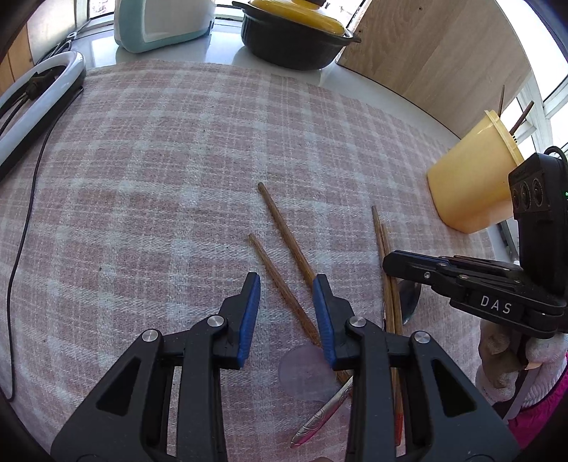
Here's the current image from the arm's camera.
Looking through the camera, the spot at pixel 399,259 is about 5.8 in away.
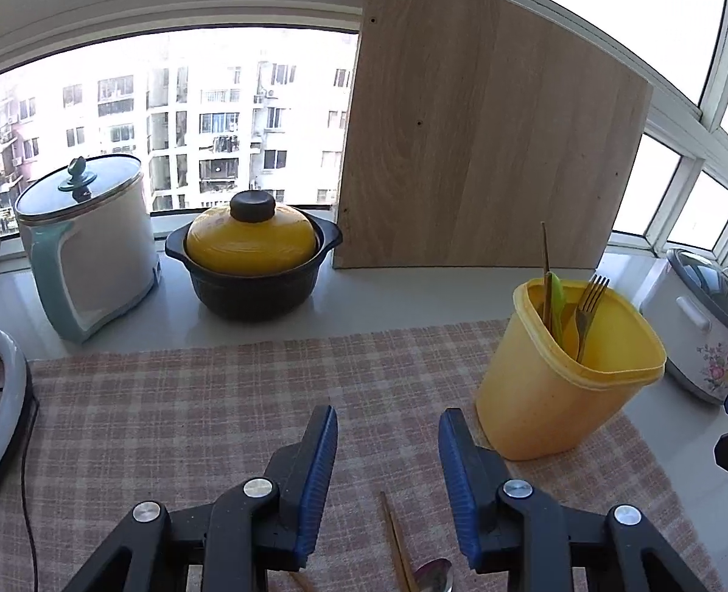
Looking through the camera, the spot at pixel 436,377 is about 15.0 in away.
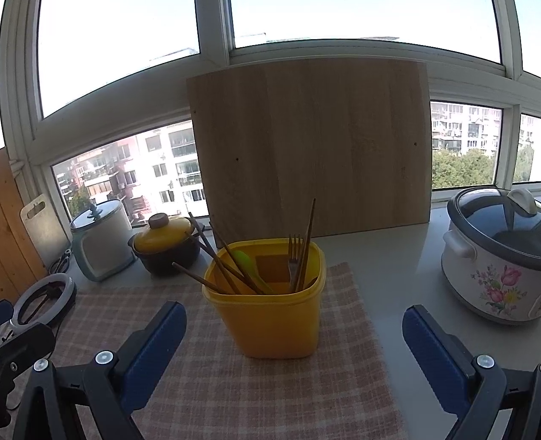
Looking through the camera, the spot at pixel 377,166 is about 21.8 in away.
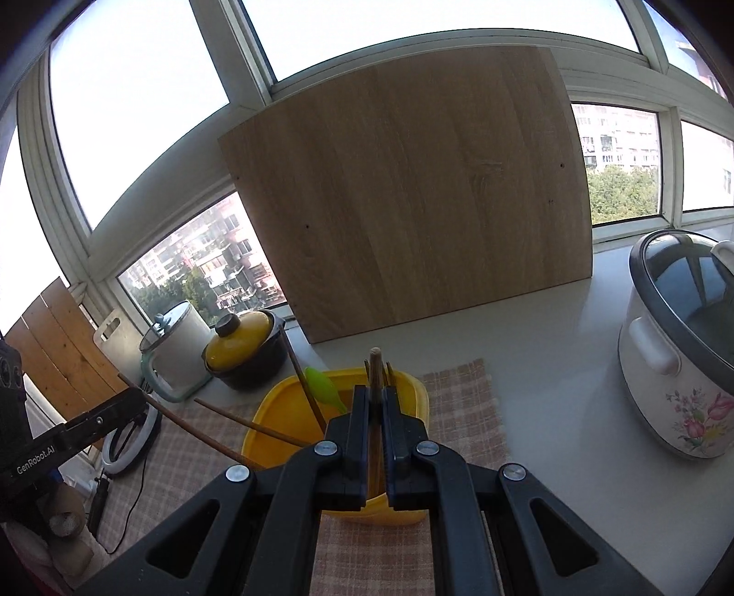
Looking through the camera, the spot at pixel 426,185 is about 14.3 in away.
